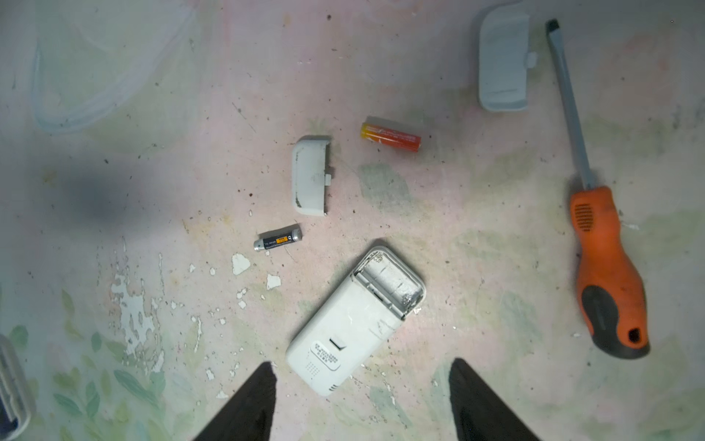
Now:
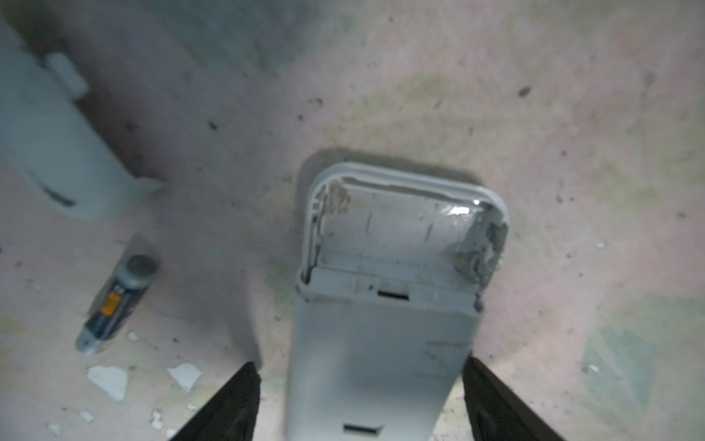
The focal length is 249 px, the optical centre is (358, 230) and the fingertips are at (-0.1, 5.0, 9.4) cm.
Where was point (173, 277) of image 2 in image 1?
[303, 243]
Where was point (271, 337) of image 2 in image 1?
[320, 288]
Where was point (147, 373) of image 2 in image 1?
[259, 270]
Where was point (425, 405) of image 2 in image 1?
[366, 347]
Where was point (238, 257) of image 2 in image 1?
[331, 252]
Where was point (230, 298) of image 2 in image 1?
[317, 264]
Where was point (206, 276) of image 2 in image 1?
[315, 251]
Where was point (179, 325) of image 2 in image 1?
[290, 260]
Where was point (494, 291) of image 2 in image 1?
[411, 322]
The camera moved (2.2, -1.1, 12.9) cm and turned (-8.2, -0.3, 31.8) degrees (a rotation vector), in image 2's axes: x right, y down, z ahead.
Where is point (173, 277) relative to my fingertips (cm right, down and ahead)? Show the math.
Match in image 1: (303, 243)
Lens distortion: small
With the camera's turn undone = (303, 243) rotated by (8.2, 0.3, -31.8) degrees = (310, 236)
Shift in x = 310 - 173 = 137 px
Pixels from centre = 310 - 358 = -48 px
Depth = (focal length * move right - pixels from centre * move ahead) / shift = (249 * 2.2 - (-48) * 12.9) / 137 = (547.8 - (-619.2)) / 137 = 1167 / 137 = 8.5 cm
Right of the camera = (x - centre x) * depth / focal length = (173 - 358) * 8.5 / 249 = -6.3 cm
Down from the camera = (y - centre y) * depth / focal length = (277 - 230) * 8.5 / 249 = 1.6 cm
Offset = (right, down, depth) - fingertips = (-6.3, 1.6, 8.5) - (-0.1, 5.0, 9.4) = (-6.2, -3.4, -0.9) cm
Between the fingers? no
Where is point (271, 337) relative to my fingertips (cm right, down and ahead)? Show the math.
Match in image 1: (320, 288)
Lens distortion: small
With the camera's turn undone = (320, 288) rotated by (8.2, 0.3, -31.8) degrees = (348, 264)
Shift in x = 348 - 271 = 77 px
Pixels from centre = 348 - 358 = -10 px
Depth = (focal length * move right - pixels from centre * move ahead) / shift = (249 * 2.2 - (-10) * 12.9) / 77 = (547.8 - (-129)) / 77 = 676.8 / 77 = 8.8 cm
Right of the camera: about -3.1 cm
Down from the camera: about 3.5 cm
Offset = (right, down, depth) - fingertips = (-3.1, 3.5, 8.8) - (-0.1, 5.0, 9.4) = (-3.0, -1.5, -0.6) cm
Between the fingers? maybe
